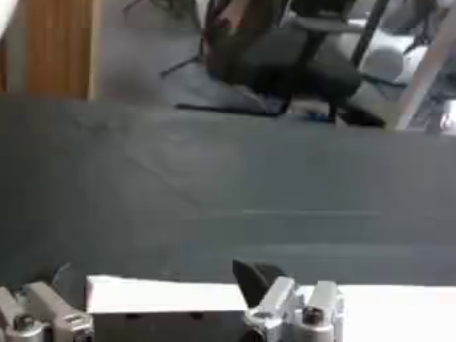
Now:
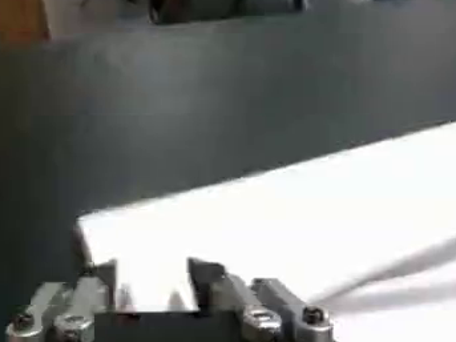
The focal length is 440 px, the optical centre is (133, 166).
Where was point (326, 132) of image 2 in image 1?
out of view
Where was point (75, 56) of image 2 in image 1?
[129, 137]
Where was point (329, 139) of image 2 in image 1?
out of view
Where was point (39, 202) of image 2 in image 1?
out of view
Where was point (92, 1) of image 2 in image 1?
[136, 8]
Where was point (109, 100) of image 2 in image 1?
[177, 249]
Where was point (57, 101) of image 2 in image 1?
[93, 230]
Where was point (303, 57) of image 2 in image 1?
out of view
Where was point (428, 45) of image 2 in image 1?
out of view
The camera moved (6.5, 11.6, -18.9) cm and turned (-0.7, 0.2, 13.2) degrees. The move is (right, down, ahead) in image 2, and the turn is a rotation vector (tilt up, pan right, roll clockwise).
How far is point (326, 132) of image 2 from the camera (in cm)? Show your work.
In image 1: out of view, so can't triangulate
Depth ≈ 40.6 cm
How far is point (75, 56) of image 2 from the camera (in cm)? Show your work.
In image 1: (129, 137)
Lens distortion: small
Corrected for the turn = (129, 137) rotated by (0.7, -0.2, -13.2) degrees = (120, 133)
Shift in y = 133 − 56 = 77 px
Pixels from centre = 133 − 166 = -33 px
Depth = (focal length × move down − pixels from centre × move ahead) / shift = (440 × 11.6 − (-33) × (-18.9)) / 77 = (5104 − 623.7) / 77 = 4480.3 / 77 = 58.2 cm
